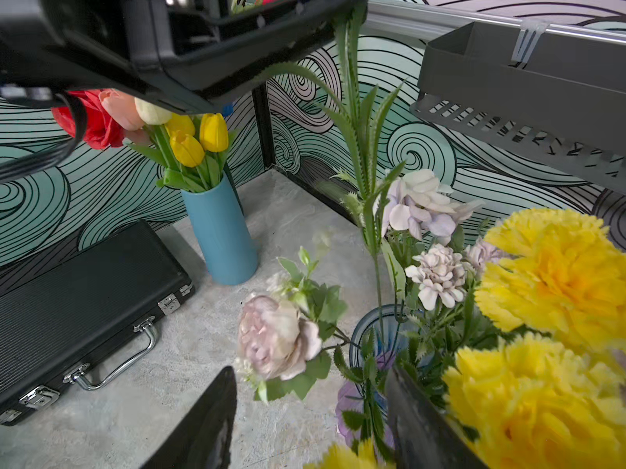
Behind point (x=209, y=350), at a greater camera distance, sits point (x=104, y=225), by 12.8 cm.
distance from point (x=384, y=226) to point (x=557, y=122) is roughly 15.5 cm
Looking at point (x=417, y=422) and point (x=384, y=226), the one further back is point (x=384, y=226).
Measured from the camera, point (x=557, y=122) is 21.0 cm away.
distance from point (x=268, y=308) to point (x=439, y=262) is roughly 11.9 cm
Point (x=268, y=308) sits 16.9 cm from the camera.
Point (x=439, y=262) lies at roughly 18.3 cm from the camera.
